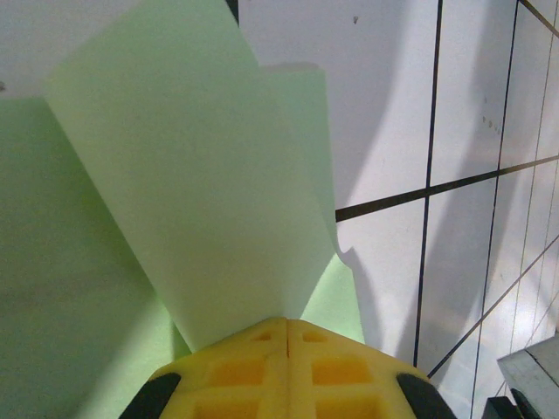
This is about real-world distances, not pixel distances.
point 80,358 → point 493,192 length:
23.1 cm.
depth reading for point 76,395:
6.1 cm.
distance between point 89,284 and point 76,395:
2.1 cm.
